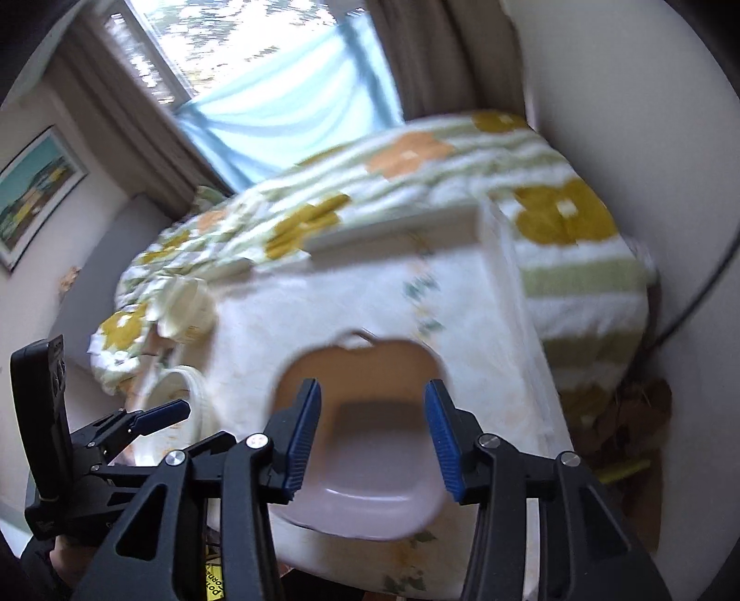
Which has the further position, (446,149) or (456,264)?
(446,149)

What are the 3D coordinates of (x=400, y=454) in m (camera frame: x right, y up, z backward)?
(0.024, -0.115, -0.216)

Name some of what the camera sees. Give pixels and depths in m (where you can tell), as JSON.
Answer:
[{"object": "window", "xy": [277, 106]}, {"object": "pink basin", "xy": [370, 486], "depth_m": 0.208}]

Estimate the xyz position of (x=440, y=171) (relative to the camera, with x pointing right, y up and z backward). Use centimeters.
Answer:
(19.6, 41.3, -72.3)

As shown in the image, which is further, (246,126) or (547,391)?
(246,126)

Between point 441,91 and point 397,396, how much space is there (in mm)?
1251

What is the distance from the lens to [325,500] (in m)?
0.20

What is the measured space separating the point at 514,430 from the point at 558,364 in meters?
0.32

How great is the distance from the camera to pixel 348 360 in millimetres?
232

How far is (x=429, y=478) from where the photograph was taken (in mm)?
194

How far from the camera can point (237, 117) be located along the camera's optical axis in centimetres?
111.6

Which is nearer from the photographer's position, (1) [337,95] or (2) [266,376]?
(2) [266,376]

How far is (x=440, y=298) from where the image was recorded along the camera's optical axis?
29.3 cm

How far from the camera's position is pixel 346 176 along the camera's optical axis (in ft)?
2.92

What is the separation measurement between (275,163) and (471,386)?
5.234 feet

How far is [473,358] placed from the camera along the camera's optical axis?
9.63 inches

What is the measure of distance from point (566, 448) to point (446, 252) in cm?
24.8

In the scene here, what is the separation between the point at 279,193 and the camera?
39.54 inches
